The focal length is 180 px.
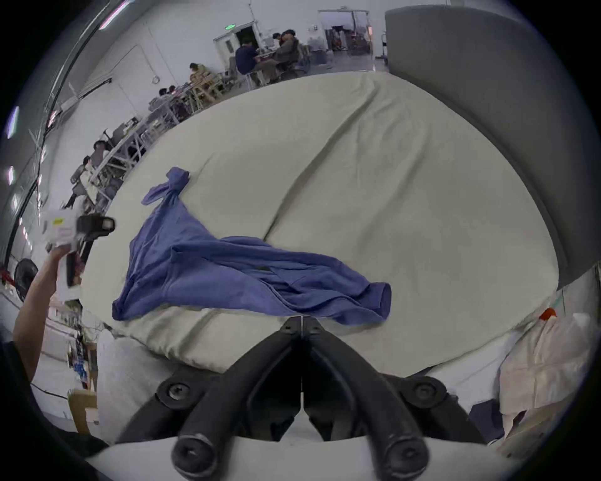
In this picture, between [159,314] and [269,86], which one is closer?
[159,314]

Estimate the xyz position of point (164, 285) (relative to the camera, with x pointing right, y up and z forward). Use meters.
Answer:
(-0.265, -0.087, 0.275)

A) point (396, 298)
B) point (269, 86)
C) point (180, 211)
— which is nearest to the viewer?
point (396, 298)

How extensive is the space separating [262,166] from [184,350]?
40.4 centimetres

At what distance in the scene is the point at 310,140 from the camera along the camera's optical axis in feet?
1.29

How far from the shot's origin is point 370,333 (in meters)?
0.19

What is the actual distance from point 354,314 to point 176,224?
1.290 feet

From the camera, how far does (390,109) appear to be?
42.4 cm

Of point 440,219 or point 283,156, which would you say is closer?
point 440,219

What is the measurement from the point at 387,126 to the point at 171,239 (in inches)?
23.11

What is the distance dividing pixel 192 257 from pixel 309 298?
218 millimetres

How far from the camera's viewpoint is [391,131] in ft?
1.18

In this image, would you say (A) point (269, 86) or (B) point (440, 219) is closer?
(B) point (440, 219)

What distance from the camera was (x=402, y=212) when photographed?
0.26 meters

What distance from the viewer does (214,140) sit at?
550mm

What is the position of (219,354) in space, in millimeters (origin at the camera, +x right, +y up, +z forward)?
(-124, -174, 217)

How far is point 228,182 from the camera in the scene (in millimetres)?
385

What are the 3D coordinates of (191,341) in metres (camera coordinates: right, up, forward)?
(-0.181, -0.169, 0.230)

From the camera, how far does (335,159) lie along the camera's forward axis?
0.34 m

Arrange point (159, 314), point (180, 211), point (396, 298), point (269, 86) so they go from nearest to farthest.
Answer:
point (396, 298) → point (159, 314) → point (180, 211) → point (269, 86)

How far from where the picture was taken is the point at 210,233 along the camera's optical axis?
31.7 centimetres

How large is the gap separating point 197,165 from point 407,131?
2.066 ft

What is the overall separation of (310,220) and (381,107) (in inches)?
19.73
